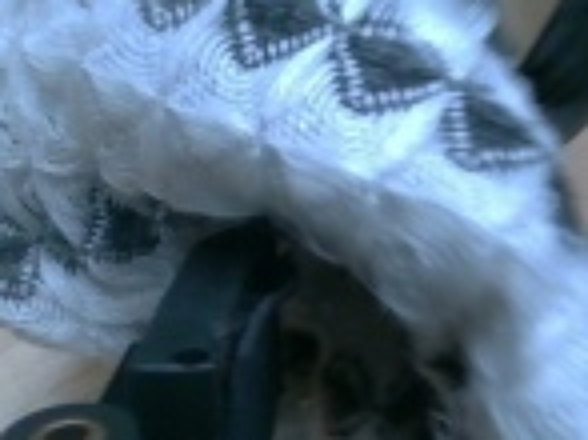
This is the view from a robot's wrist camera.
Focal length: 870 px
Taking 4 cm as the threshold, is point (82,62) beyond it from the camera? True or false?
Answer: True
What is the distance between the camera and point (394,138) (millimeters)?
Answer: 73 mm
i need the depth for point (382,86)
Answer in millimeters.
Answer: 74 mm
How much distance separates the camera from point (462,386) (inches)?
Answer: 3.1 in
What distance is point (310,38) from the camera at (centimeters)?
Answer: 7.5 cm
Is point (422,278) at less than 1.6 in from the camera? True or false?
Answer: False
